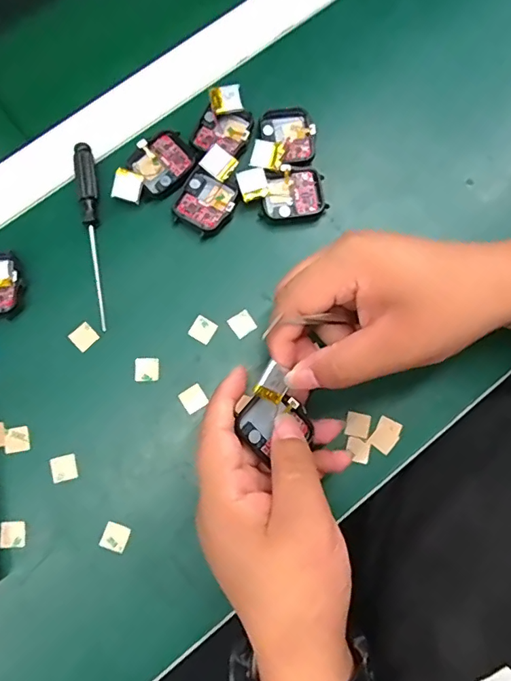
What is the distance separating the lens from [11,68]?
0.371m

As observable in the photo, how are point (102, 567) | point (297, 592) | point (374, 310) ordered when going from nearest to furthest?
1. point (297, 592)
2. point (374, 310)
3. point (102, 567)

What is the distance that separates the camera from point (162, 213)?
0.342 meters

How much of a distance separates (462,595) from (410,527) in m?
0.054

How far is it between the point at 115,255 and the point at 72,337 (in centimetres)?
6.3

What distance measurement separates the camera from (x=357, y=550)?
33.2 cm

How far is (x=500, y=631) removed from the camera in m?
0.222

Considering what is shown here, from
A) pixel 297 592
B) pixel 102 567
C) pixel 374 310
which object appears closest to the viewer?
pixel 297 592

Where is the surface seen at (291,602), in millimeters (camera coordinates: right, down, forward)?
(17, 124, 230)

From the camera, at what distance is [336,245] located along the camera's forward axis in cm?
25.8

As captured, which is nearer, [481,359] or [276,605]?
[276,605]

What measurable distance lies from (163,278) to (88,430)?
0.113 metres

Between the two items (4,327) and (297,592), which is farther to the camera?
(4,327)

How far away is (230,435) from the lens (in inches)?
10.37

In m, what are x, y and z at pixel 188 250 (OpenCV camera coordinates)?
(-0.047, -0.063, 0.342)

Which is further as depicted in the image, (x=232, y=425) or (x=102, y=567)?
(x=102, y=567)

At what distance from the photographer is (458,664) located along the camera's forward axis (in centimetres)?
23.0

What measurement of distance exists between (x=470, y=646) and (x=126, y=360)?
0.814 feet

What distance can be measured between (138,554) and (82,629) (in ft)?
0.175

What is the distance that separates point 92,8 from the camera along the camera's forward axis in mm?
371

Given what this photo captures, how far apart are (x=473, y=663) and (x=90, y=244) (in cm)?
32.3

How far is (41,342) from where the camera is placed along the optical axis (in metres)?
0.324

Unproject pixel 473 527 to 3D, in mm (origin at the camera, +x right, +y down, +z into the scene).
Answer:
(119, 102, 267)
